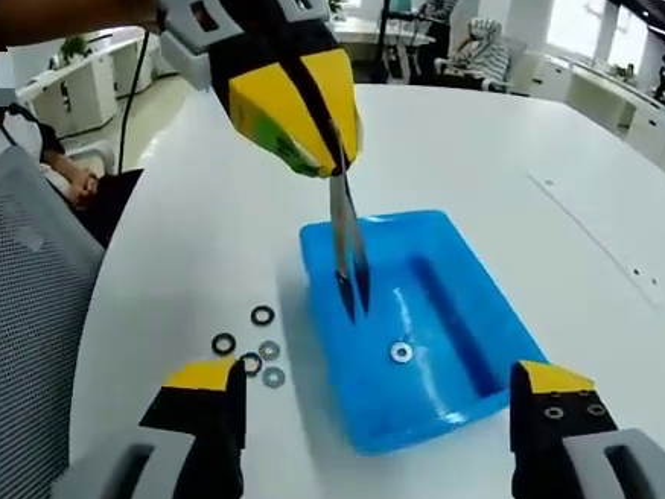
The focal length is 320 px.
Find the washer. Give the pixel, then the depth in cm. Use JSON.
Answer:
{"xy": [399, 353], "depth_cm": 22.0}

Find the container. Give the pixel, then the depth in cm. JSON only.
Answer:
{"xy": [460, 323], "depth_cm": 23.2}

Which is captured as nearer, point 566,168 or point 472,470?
point 472,470

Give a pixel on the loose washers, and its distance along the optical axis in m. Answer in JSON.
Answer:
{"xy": [262, 349], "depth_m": 0.225}

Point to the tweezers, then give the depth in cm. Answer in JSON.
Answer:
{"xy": [347, 248], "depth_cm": 13.9}

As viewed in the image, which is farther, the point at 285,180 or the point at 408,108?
the point at 408,108

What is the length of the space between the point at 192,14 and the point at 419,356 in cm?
24.5

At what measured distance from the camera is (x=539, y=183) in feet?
1.325

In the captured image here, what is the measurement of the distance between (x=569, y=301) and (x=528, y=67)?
145.14 inches

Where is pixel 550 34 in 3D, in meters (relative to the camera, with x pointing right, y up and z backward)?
(3.028, 3.092, -3.037)

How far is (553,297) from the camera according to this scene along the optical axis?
0.252m

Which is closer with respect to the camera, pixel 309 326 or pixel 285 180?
pixel 309 326

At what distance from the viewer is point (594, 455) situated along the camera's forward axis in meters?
0.058

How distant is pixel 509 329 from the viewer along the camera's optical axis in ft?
0.600

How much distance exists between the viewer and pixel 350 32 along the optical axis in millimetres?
1750

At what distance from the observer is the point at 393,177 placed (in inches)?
15.70

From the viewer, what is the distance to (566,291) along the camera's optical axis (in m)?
0.256

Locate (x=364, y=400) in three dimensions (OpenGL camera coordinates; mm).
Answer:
(18, -100, -195)

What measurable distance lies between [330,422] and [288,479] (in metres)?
0.049

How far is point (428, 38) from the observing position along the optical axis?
1.797 metres

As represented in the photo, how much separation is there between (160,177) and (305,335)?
0.313m
